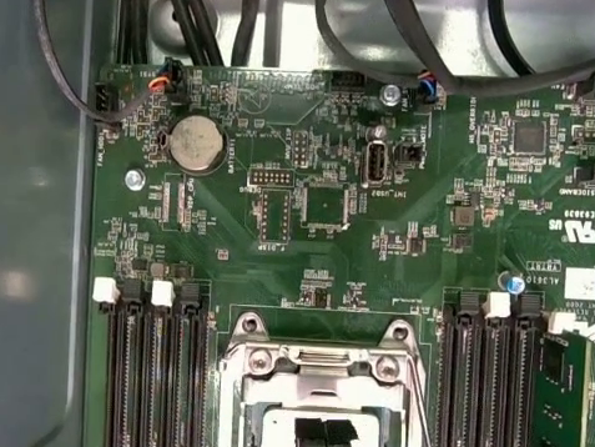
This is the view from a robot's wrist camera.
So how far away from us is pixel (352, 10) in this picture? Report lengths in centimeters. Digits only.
20.0
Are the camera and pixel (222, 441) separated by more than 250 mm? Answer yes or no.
no
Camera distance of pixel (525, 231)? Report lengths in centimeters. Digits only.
18.3
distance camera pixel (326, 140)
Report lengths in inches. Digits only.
7.3
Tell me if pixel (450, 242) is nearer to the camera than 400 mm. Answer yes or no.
yes
